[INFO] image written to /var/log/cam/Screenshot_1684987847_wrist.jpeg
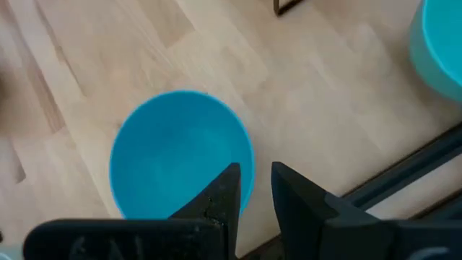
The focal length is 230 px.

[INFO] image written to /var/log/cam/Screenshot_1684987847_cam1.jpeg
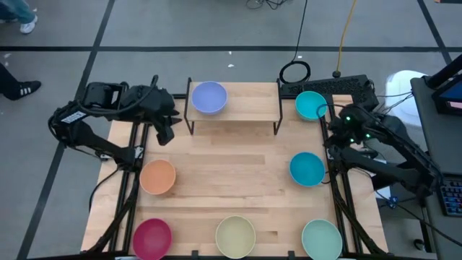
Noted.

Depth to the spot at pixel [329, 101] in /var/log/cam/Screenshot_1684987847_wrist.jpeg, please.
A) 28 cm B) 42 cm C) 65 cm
A
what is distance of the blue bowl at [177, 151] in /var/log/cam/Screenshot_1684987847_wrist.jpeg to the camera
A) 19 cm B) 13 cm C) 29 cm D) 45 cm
C
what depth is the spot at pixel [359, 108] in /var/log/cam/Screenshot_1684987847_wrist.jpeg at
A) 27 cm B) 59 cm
A
